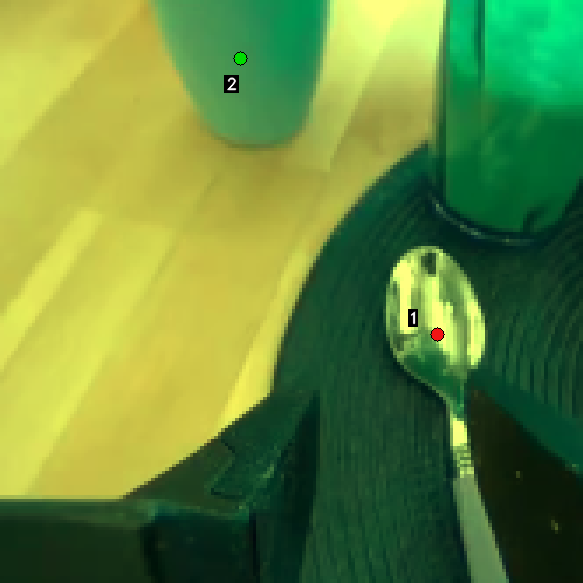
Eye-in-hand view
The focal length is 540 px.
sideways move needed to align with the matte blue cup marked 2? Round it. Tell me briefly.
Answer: About 0.05 meters left.
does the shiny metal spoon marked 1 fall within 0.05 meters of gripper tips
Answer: no
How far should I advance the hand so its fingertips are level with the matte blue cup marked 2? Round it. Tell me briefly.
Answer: About 0.13 meters along the axis.
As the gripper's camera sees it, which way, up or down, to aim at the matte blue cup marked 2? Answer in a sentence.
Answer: Shift up.
